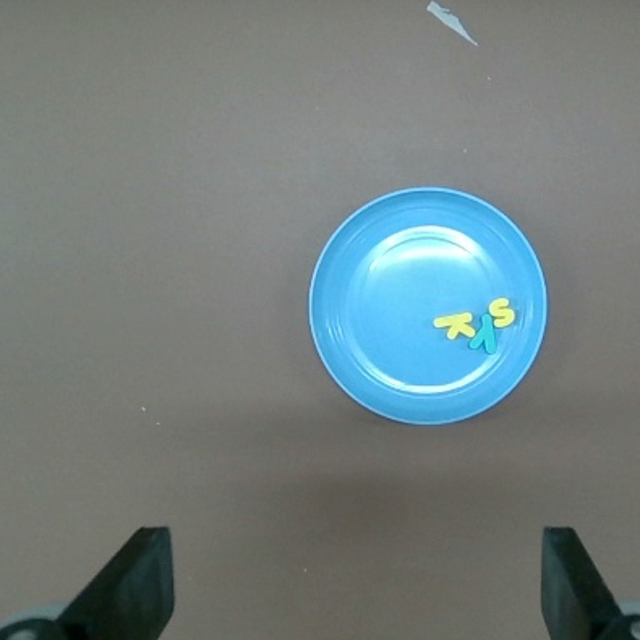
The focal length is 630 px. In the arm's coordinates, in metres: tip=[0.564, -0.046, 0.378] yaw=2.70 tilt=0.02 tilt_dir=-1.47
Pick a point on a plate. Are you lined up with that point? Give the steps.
Plate: at (386, 315)
Where the gripper would land: (392, 344)
Gap right in the picture ≈ -0.004 m
Gap up in the picture ≈ 0.026 m
Picture right, in the arm's axes = (cos(yaw), sin(yaw)) = (cos(2.70), sin(2.70)) = (-0.904, 0.427)
Picture up, in the arm's axes = (-sin(yaw), cos(yaw)) = (-0.427, -0.904)
Move = gap right × picture right + gap up × picture up = -0.004 × (-0.904, 0.427) + 0.026 × (-0.427, -0.904) = (-0.007, -0.025) m
New position = tip + move = (0.564, -0.046) + (-0.007, -0.025) = (0.557, -0.071) m
Length of the move = √((-0.007)² + (-0.025)²) = 0.026 m
Lined up (within 0.02 m)? 0.026 ≥ 0.02, so no
